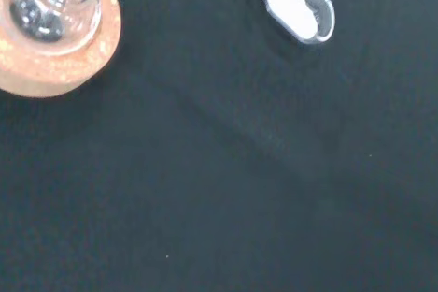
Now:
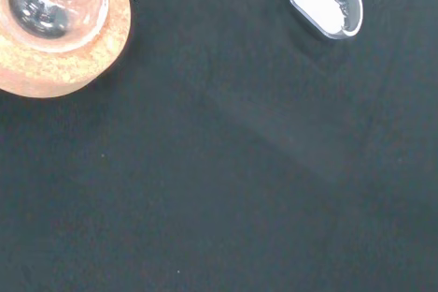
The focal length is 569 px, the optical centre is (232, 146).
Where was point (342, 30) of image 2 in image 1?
[315, 36]
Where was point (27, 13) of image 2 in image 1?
[27, 20]
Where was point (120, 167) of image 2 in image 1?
[111, 161]
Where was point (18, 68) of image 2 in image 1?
[19, 70]
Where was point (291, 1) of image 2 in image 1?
[268, 9]
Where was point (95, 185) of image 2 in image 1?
[89, 177]
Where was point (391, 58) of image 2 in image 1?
[362, 61]
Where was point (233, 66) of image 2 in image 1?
[214, 69]
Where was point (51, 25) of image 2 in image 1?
[49, 31]
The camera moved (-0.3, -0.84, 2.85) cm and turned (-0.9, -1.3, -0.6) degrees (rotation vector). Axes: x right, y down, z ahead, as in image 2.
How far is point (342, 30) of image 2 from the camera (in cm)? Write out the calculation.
Match in image 1: (315, 36)
Lens distortion: small
Without the rotation = (315, 36) rotated by (0.9, 1.3, 0.6) degrees = (330, 27)
Shift in x = 330 − 342 = -12 px
Pixels from centre = 330 − 232 = 98 px
Depth = (focal length × move right − pixels from centre × move ahead) ÷ shift = (569 × (-0.3) − 98 × 2.85) ÷ (-12) = (-170.7 − 279.3) ÷ (-12) = -450 ÷ (-12) = 37.5 cm
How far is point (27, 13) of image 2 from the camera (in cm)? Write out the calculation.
Match in image 1: (27, 20)
Lens distortion: small
Without the rotation = (27, 20) rotated by (0.9, 1.3, 0.6) degrees = (42, 10)
Shift in x = 42 − 27 = 15 px
Pixels from centre = 42 − 232 = -190 px
Depth = (focal length × move right − pixels from centre × move ahead) ÷ shift = (569 × (-0.3) − (-190) × 2.85) ÷ 15 = (-170.7 − (-541.5)) ÷ 15 = 370.8 ÷ 15 = 24.7 cm
